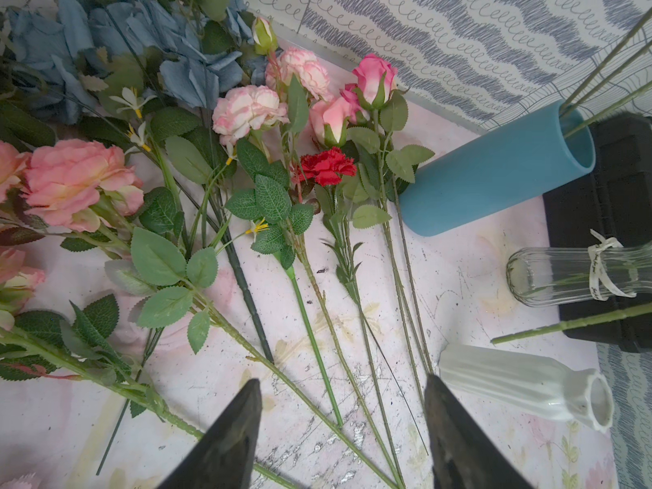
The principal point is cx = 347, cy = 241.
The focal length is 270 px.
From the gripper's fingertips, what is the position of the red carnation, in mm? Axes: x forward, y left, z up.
(210, 19, 126)
